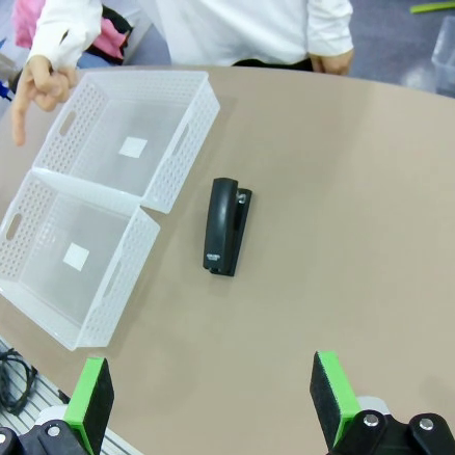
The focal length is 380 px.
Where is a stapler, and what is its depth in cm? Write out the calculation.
Position in the image: (224, 225)
Edges: (215, 273), (234, 180)
Size in pixels = √((234 - 215)² + (273 - 180)²) = 95 px
True size ≈ 11.4 cm
Distance from the camera = focal length × true size / size in pixels = 380 × 11.4 / 95 = 45.6 cm
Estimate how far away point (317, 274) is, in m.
0.428
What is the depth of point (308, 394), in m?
0.392
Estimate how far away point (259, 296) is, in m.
0.452
